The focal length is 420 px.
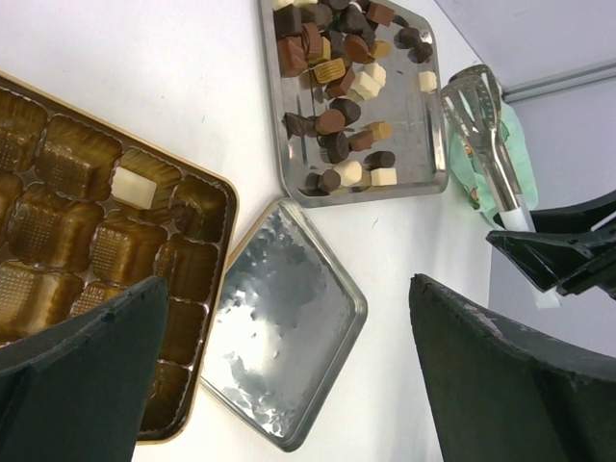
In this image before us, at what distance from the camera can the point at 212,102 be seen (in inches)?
14.09

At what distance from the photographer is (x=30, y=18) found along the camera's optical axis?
26.0 centimetres

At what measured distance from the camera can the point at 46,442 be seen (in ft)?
0.240

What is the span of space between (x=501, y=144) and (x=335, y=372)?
0.925 feet

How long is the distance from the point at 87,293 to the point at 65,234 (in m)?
0.041

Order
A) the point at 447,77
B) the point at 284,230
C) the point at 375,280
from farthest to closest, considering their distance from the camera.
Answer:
the point at 447,77, the point at 375,280, the point at 284,230

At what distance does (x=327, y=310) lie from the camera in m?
0.445

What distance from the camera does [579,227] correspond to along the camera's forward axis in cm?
43.8

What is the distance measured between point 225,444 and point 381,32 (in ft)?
1.698

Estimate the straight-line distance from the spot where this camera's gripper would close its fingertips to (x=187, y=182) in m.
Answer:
0.168

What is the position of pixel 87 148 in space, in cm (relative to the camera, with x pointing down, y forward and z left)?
(-5.2, 25.7, 14.0)

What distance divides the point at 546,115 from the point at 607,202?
53.1 centimetres

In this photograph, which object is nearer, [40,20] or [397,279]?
[40,20]

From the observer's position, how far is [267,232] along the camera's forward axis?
392mm

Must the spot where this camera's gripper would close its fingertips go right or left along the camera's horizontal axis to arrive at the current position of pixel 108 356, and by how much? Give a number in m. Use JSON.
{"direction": "left", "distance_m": 0.041}

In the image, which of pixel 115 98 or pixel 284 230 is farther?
pixel 284 230

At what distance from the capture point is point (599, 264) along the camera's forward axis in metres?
0.395

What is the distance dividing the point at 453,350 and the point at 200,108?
0.304 metres

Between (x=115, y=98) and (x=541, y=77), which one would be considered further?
(x=541, y=77)

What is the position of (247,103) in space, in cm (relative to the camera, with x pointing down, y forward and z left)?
(-11.9, 38.6, 5.7)

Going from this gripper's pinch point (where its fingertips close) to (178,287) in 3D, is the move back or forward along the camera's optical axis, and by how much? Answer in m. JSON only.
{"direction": "forward", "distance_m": 0.142}

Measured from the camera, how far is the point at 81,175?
0.269m

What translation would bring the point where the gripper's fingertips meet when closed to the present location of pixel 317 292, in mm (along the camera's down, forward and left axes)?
(45, 287, -17)

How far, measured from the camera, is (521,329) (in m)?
0.097

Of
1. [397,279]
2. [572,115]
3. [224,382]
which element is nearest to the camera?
[224,382]

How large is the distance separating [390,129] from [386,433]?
14.96 inches

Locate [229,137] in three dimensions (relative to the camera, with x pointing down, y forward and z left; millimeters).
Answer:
(-84, 370, 70)
